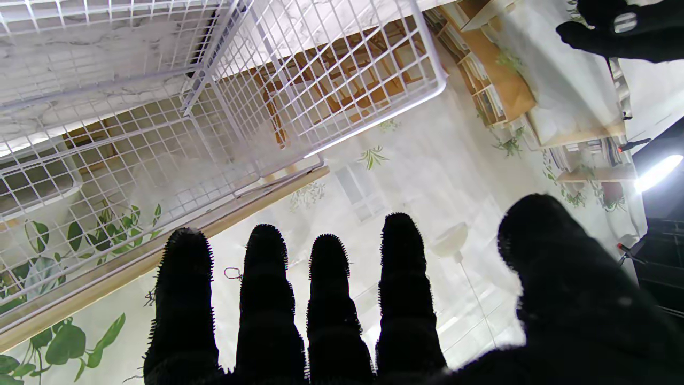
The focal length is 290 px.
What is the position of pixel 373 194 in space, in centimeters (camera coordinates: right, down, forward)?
(10.1, -0.2, 75.5)

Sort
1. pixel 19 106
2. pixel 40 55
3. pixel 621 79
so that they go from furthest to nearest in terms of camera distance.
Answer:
pixel 621 79 → pixel 19 106 → pixel 40 55

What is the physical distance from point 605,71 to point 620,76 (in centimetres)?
118.3

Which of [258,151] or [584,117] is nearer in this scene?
[258,151]

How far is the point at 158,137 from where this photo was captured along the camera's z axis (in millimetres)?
639

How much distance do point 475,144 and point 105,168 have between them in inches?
37.96

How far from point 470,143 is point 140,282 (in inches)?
36.44

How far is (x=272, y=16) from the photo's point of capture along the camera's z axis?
0.339 metres

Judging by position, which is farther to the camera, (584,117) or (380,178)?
(584,117)

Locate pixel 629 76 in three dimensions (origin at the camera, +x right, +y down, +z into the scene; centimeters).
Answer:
(194.6, -78.5, 189.1)

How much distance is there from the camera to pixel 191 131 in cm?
65.9

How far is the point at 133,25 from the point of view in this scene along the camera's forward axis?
0.242 metres

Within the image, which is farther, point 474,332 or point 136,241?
point 474,332

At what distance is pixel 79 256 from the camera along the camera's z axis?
1.863 feet

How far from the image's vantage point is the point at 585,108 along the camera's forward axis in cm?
111.1

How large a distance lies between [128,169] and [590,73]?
1.521 meters

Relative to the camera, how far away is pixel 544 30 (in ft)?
3.549

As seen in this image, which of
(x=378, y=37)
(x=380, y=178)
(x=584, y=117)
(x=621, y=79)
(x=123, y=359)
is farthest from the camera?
(x=621, y=79)

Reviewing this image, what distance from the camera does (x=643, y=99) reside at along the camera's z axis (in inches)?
75.06

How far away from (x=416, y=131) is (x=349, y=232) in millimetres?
352

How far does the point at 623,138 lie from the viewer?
115.6cm

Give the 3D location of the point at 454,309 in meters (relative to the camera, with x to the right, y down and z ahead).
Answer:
(0.324, 0.307, 0.786)

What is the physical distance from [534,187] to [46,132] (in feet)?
3.905
